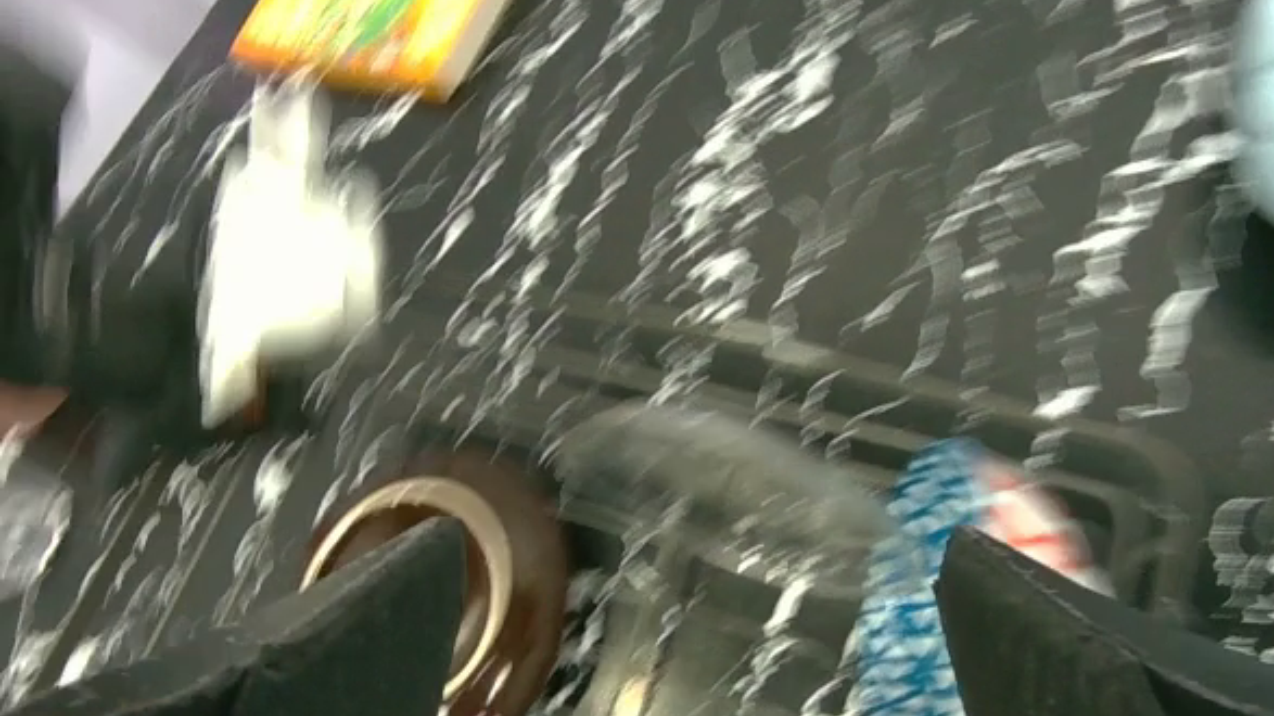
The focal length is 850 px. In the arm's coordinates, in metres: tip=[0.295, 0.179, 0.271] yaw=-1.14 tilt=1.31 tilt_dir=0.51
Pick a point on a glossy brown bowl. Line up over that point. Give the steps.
Glossy brown bowl: pixel (517, 560)
Where the gripper would land: (857, 708)
Error right in the image ~ -0.148 m
Error up in the image ~ 0.067 m
Image right, in the arm's axes = (cos(yaw), sin(yaw)) = (cos(-1.14), sin(-1.14)) = (0.418, -0.909)
Image up, in the arm's axes = (-sin(yaw), cos(yaw)) = (0.909, 0.418)
Move = error right * image right + error up * image up = -0.148 * (0.418, -0.909) + 0.067 * (0.909, 0.418) = (-0.001, 0.163) m
New position = tip + move = (0.295, 0.179) + (-0.001, 0.163) = (0.294, 0.342) m
Distance to move = sqrt((-0.001)**2 + 0.163**2) = 0.163 m
Lined up already (within 0.02 m)? 0.163 >= 0.02, so no
